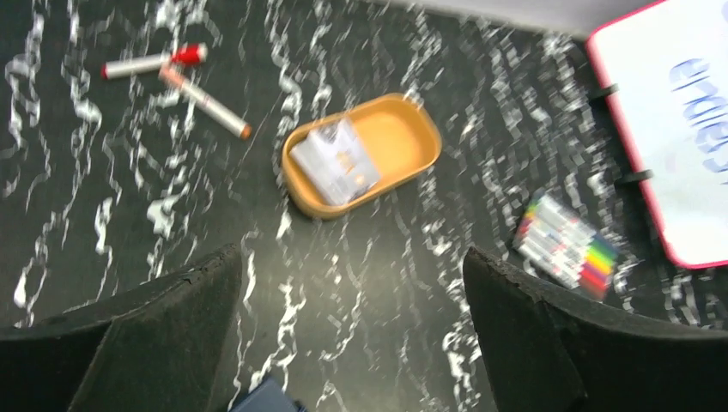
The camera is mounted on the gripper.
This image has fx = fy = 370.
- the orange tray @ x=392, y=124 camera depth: 19 inches
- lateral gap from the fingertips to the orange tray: 2 inches right
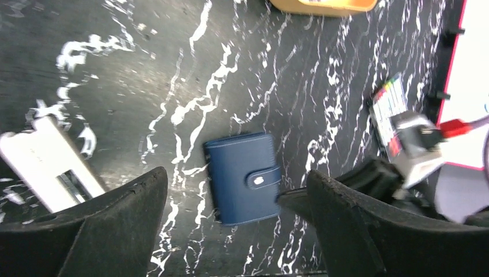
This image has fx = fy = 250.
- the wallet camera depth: 11 inches
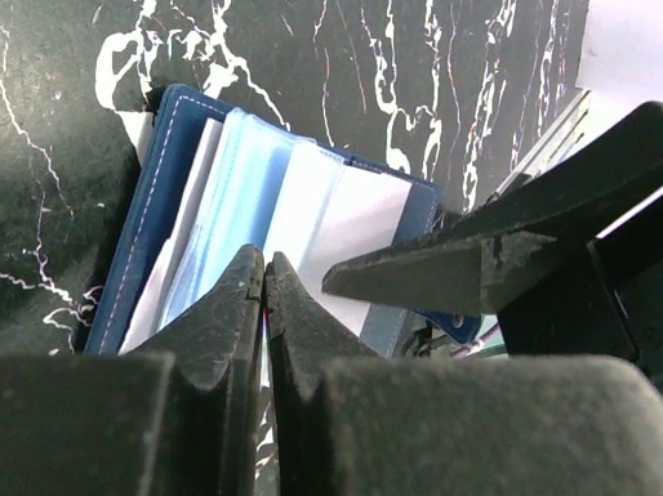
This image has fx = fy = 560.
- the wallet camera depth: 7 inches
